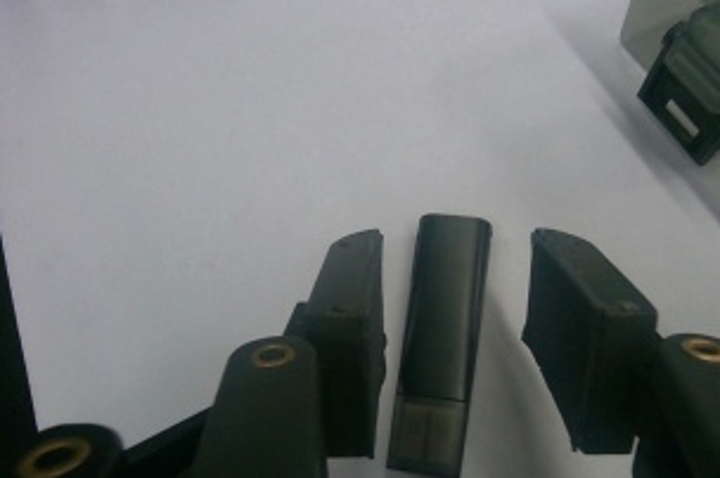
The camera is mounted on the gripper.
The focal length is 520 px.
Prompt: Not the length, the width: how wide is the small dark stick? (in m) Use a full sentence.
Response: The width across the small dark stick works out to 0.017 m.

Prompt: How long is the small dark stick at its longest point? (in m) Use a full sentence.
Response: The longest side of the small dark stick is approximately 0.060 m.

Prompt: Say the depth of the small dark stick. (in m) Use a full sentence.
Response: Measured from the camera, the small dark stick is 0.115 m away.

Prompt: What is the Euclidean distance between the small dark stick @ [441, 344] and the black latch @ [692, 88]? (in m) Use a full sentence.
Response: The small dark stick and the black latch sit about 0.088 m from each other.

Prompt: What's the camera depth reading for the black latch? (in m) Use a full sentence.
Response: Along the camera's viewing axis, the black latch is 0.126 m out.

